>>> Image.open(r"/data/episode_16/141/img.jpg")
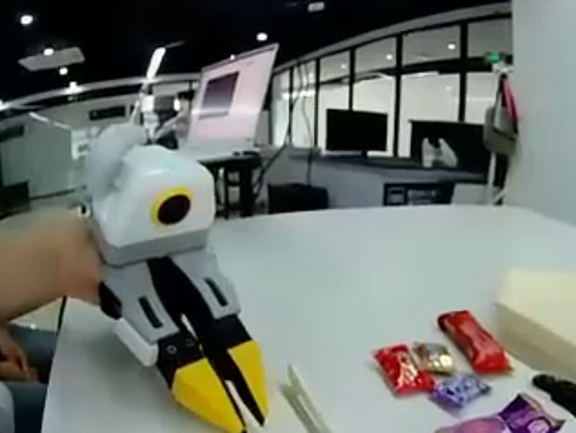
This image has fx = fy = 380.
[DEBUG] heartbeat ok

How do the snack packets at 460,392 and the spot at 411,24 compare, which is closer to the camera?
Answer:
the snack packets at 460,392
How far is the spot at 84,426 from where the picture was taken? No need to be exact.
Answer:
~0.19 metres
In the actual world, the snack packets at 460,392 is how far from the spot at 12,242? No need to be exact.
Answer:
~0.37 metres
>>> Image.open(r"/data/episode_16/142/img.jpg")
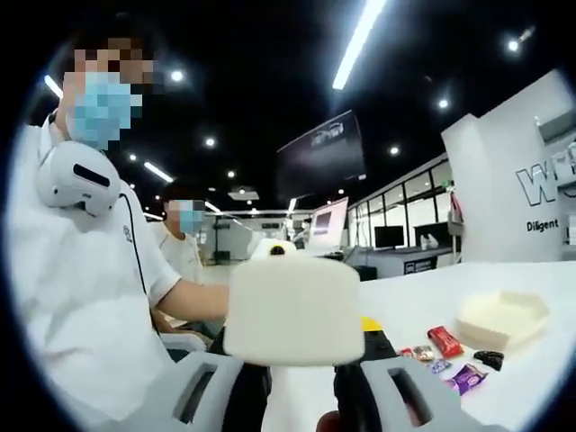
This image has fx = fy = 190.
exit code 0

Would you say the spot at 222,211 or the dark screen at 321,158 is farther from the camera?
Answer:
the spot at 222,211
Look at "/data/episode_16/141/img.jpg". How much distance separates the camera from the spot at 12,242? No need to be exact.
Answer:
~0.27 metres
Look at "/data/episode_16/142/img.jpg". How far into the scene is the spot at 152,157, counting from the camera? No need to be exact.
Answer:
~3.01 metres
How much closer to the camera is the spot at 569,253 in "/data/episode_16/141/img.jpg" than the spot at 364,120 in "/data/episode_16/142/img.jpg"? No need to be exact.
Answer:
2.11 metres
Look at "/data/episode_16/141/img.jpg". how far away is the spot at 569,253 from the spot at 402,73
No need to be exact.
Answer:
~4.55 metres
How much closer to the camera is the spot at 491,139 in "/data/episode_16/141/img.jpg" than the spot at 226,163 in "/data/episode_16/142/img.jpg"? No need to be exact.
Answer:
1.11 metres
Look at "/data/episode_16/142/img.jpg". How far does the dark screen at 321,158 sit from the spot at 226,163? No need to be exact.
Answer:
~3.47 metres
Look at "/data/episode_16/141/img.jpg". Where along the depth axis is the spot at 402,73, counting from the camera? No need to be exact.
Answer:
~4.62 metres
